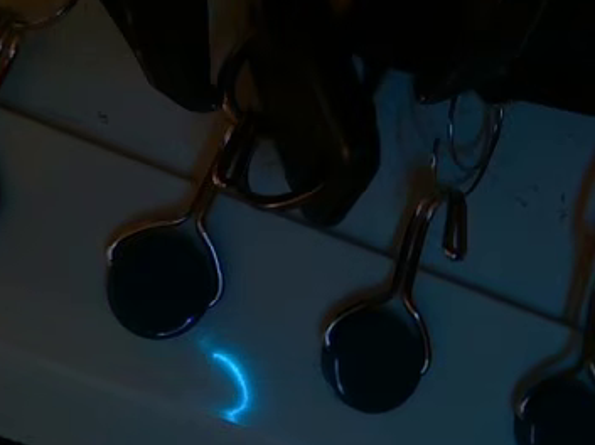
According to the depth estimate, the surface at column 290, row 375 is one hundred nineteen millimetres from the camera.
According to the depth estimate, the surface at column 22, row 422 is one hundred ten millimetres from the camera.
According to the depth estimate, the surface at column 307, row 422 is one hundred twenty millimetres from the camera.
